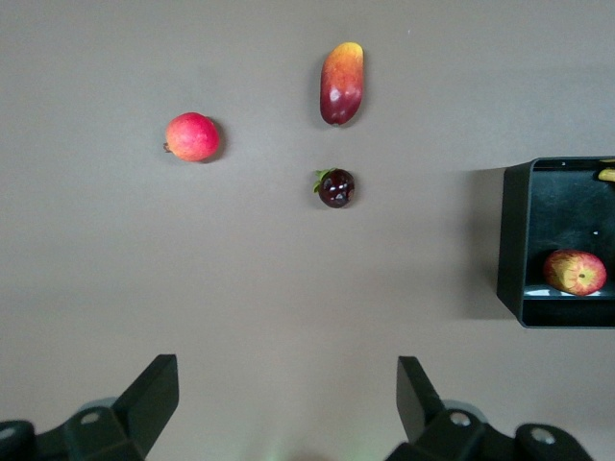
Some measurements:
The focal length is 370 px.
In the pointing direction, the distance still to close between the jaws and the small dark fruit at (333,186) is 415 millimeters.
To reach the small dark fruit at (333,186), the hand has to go right.
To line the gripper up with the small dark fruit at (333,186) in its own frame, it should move 45 millimeters to the right and 99 millimeters up.
